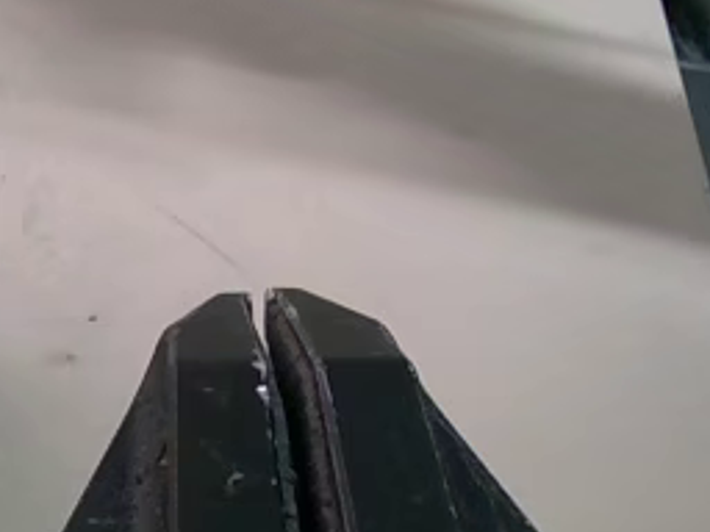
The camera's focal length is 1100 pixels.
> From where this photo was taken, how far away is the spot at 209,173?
It's about 25.6 centimetres away.
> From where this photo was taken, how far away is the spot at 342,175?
It's about 27.0 centimetres away.
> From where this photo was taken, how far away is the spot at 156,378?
It's about 7.8 centimetres away.
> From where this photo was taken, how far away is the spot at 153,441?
It's about 7.2 centimetres away.
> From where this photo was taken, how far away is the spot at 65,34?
It's about 27.5 centimetres away.
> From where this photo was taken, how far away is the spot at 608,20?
It's about 36.2 centimetres away.
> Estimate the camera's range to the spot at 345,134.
I'd say 28.2 centimetres.
